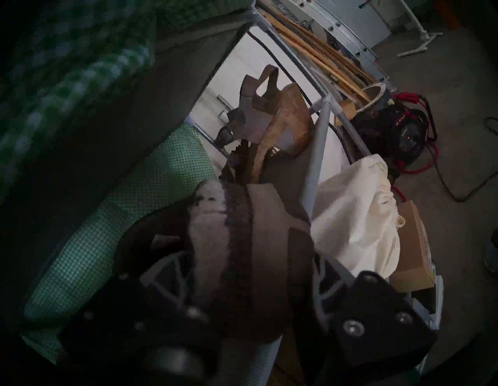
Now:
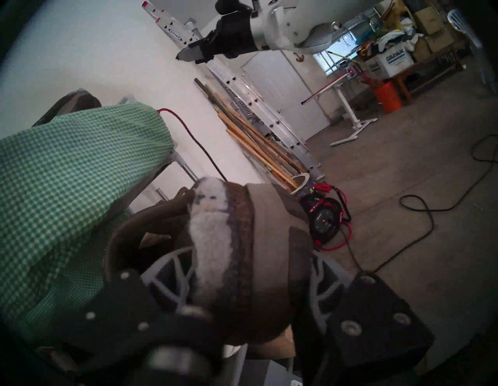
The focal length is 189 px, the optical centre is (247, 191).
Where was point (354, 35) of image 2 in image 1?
out of view
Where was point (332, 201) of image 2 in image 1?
[419, 113]
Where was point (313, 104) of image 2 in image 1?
[369, 10]
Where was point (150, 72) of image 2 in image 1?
out of view
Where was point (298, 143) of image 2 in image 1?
[365, 49]
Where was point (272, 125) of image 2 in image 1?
[331, 28]
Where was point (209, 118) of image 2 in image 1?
hidden
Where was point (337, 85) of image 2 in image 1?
out of view
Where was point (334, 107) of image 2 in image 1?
[393, 16]
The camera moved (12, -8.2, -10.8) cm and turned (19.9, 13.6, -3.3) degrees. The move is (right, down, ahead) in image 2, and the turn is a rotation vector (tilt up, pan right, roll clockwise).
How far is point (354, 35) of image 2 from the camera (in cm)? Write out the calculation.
In image 1: out of view, so can't triangulate
Depth ≈ 261.6 cm
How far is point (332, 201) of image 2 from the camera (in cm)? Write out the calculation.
In image 1: (419, 113)
Lens distortion: too large to triangulate
Depth ≈ 111.7 cm
